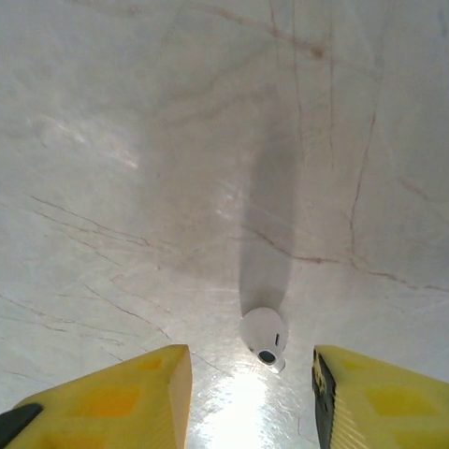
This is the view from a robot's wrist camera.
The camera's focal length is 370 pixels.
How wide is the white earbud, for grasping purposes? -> 0.6 inches
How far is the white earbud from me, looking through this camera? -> 4.2 inches
